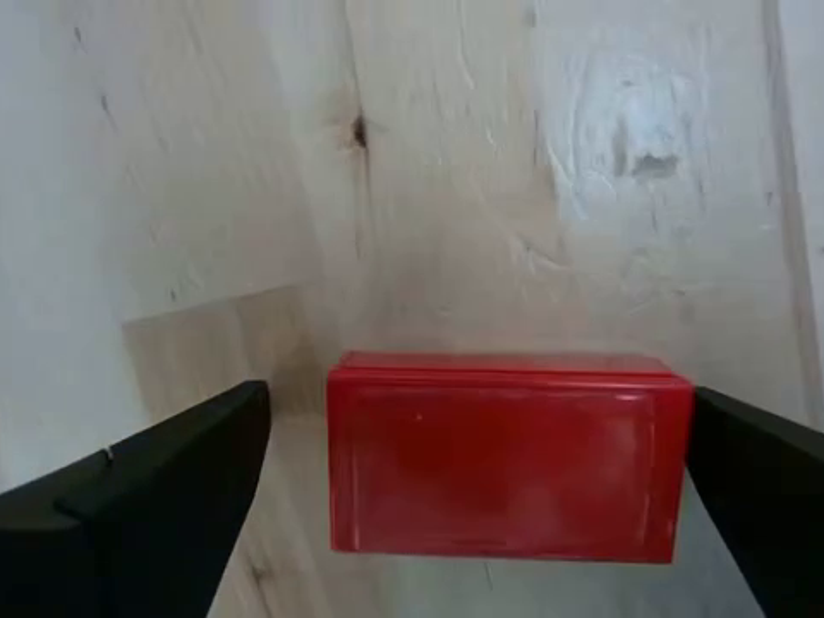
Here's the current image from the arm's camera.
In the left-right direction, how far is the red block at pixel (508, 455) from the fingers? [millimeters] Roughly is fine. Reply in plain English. Around 3 mm right.
